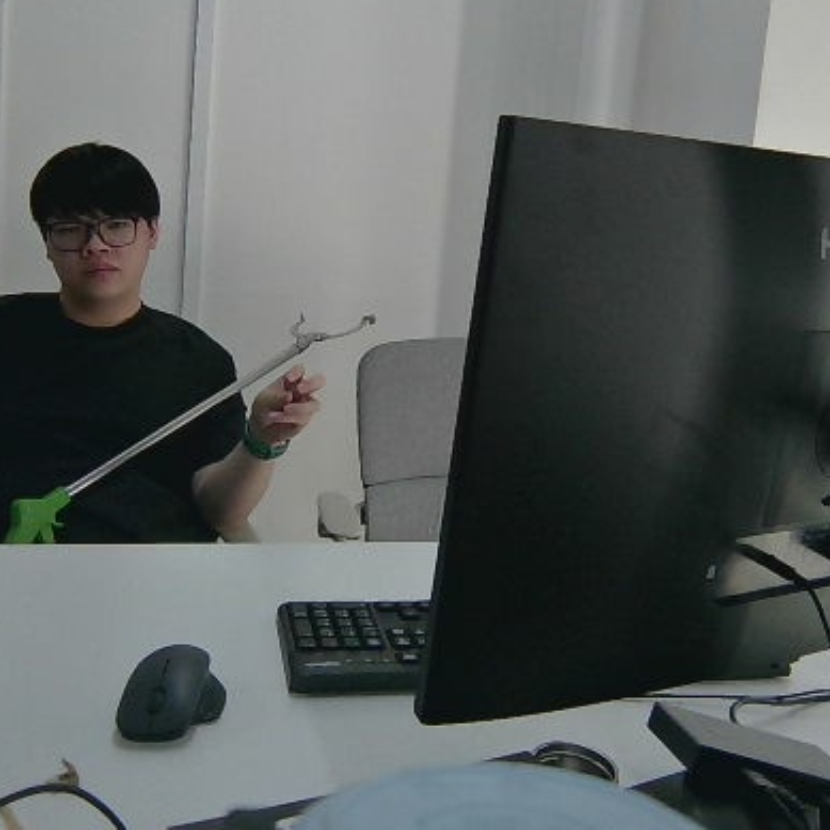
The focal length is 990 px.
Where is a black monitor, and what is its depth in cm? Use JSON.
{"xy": [690, 308], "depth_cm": 51.9}
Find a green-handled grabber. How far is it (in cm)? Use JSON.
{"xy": [37, 521], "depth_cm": 127.2}
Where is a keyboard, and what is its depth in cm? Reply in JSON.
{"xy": [340, 647], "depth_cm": 83.1}
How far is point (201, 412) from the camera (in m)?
1.51
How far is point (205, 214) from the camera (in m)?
2.23
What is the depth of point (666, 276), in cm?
50.8
